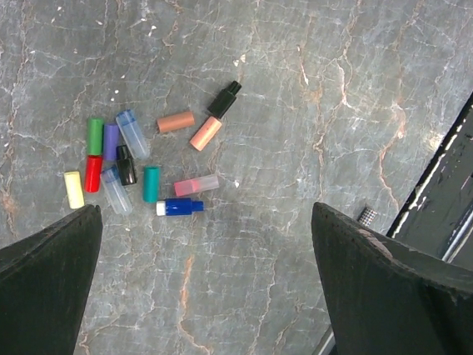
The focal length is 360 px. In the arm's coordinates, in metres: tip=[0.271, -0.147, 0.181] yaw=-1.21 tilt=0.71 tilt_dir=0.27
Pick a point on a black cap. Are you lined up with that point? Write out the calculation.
Black cap: pixel (220, 106)
Going straight down, the gripper lands at: (191, 153)
Error right in the image ≈ 0.025 m
Error up in the image ≈ 0.042 m
Image right, in the arm's axes = (cos(yaw), sin(yaw)) = (cos(-1.21), sin(-1.21)) = (0.353, -0.936)
Image up, in the arm's axes = (-sin(yaw), cos(yaw)) = (0.936, 0.353)
Move = error right × image right + error up × image up = 0.025 × (0.353, -0.936) + 0.042 × (0.936, 0.353) = (0.048, -0.009) m
Goal = tip + move = (0.271, -0.147) + (0.048, -0.009) = (0.319, -0.156) m
Distance to move = √(0.048² + (-0.009)²) = 0.049 m
Lined up (within 0.02 m)? 0.049 ≥ 0.02, so no
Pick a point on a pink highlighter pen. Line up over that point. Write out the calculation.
Pink highlighter pen: pixel (197, 185)
Going straight down, the gripper lands at: (191, 153)
Error right in the image ≈ 0.006 m
Error up in the image ≈ -0.027 m
Image right, in the arm's axes = (cos(yaw), sin(yaw)) = (cos(-1.21), sin(-1.21)) = (0.353, -0.936)
Image up, in the arm's axes = (-sin(yaw), cos(yaw)) = (0.936, 0.353)
Move = error right × image right + error up × image up = 0.006 × (0.353, -0.936) + (-0.027) × (0.936, 0.353) = (-0.023, -0.015) m
Goal = tip + move = (0.271, -0.147) + (-0.023, -0.015) = (0.248, -0.162) m
Distance to move = √((-0.023)² + (-0.015)²) = 0.027 m
Lined up to begin with (within 0.02 m)? 0.027 ≥ 0.02, so no
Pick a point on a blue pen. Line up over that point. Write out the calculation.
Blue pen: pixel (171, 207)
Going straight down, the gripper lands at: (191, 153)
Error right in the image ≈ -0.018 m
Error up in the image ≈ -0.045 m
Image right, in the arm's axes = (cos(yaw), sin(yaw)) = (cos(-1.21), sin(-1.21)) = (0.353, -0.936)
Image up, in the arm's axes = (-sin(yaw), cos(yaw)) = (0.936, 0.353)
Move = error right × image right + error up × image up = -0.018 × (0.353, -0.936) + (-0.045) × (0.936, 0.353) = (-0.048, 0.001) m
Goal = tip + move = (0.271, -0.147) + (-0.048, 0.001) = (0.223, -0.146) m
Distance to move = √((-0.048)² + 0.001²) = 0.048 m
Lined up to begin with (within 0.02 m)? 0.048 ≥ 0.02, so no
